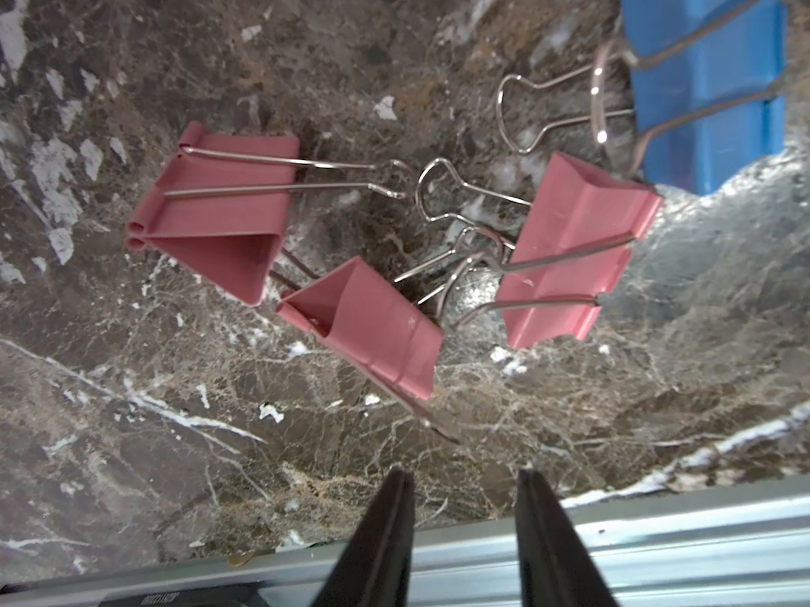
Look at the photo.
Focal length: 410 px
### How much approach distance remains between the fingertips and the blue clip at [708, 58]?
3.2cm

### How much do I need to move up or down, in my own frame, to center the gripper on the blue clip at [708, 58]?
up 8.5cm

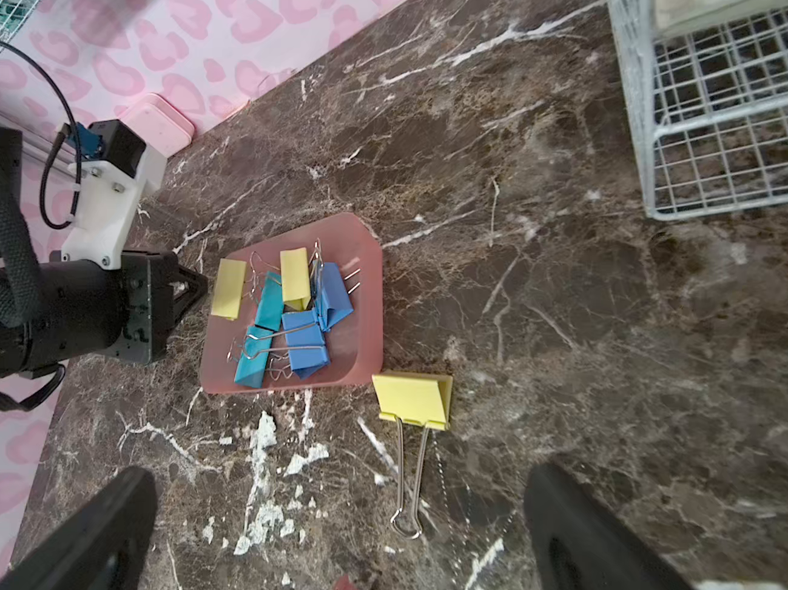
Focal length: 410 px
### How much approach distance remains between the fingertips and the dusty-pink storage box at [371, 332]?
18.8cm

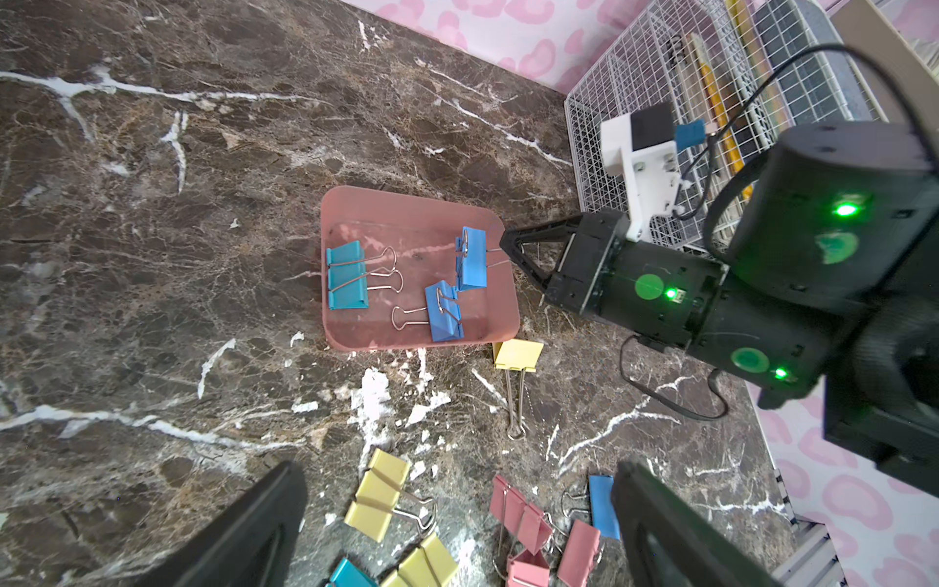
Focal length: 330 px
### How much approach distance remains between the fingertips and the blue clip at [471, 259]?
21.8cm

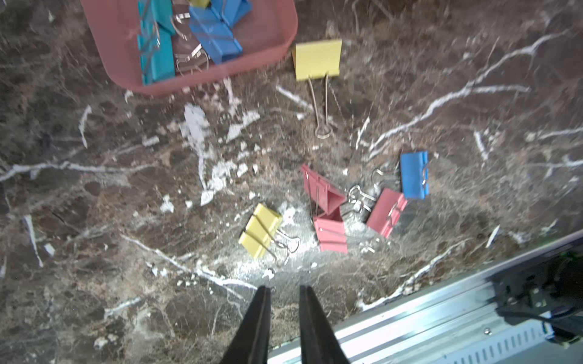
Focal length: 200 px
### How much approach distance remains between the fingertips and the small yellow clip at [260, 229]?
12.5cm

